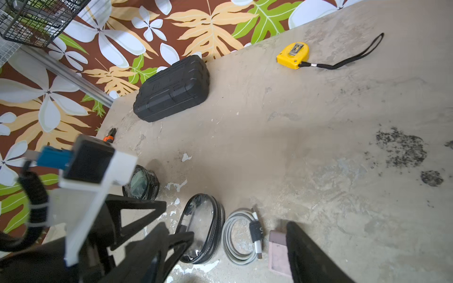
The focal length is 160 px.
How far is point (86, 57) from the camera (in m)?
0.613
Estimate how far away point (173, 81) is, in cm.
45.0
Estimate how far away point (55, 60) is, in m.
0.637
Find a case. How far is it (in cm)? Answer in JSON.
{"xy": [175, 89], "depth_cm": 42.6}
